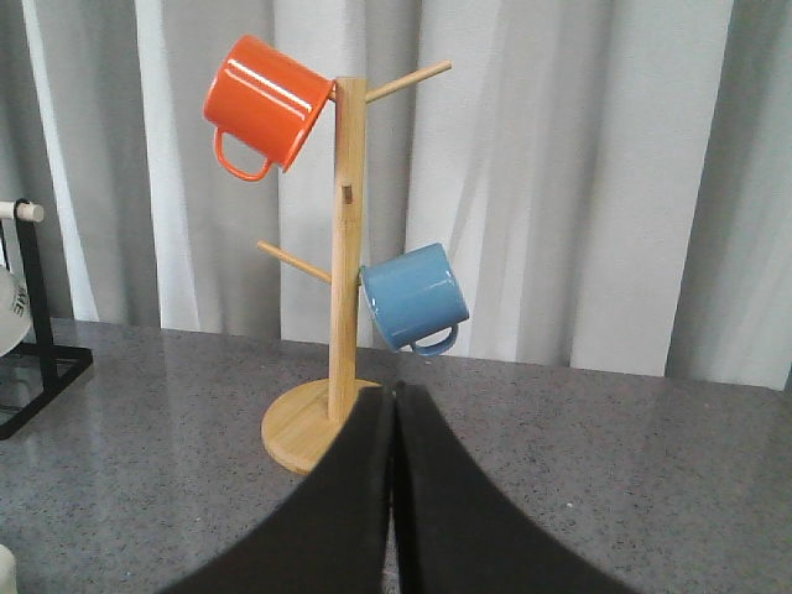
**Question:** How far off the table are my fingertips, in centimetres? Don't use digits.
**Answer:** twenty-five centimetres

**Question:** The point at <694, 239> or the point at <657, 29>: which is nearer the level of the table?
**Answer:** the point at <694, 239>

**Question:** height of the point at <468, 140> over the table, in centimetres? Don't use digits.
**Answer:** twenty-three centimetres

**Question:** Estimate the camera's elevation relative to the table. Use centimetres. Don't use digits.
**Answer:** thirty-two centimetres

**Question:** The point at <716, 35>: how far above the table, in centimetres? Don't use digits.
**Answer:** thirty-three centimetres

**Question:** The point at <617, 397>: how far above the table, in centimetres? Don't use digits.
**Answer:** zero centimetres

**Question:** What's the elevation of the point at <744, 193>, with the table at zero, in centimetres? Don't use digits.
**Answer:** twenty centimetres

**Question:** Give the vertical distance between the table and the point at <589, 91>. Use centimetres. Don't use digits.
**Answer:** twenty-eight centimetres

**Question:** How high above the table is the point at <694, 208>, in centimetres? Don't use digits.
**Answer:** eighteen centimetres

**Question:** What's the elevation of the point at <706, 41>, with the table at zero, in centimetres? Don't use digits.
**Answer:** thirty-three centimetres

